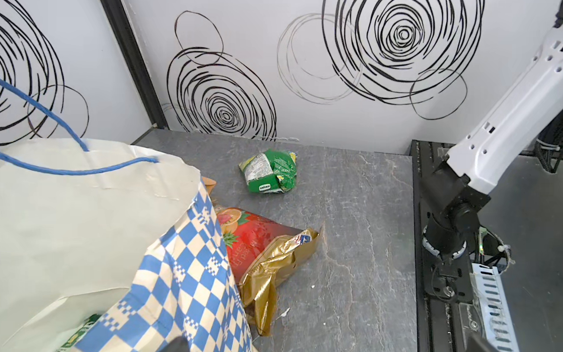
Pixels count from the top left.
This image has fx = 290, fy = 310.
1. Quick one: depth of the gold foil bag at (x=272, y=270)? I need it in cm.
41.0 centimetres
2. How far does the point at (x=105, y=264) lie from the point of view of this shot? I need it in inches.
14.8 inches
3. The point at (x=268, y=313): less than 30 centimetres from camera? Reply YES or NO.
NO
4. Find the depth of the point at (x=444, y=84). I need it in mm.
597 millimetres
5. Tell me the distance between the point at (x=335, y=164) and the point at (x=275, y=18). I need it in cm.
32.8 centimetres
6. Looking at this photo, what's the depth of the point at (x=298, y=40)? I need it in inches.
26.0 inches
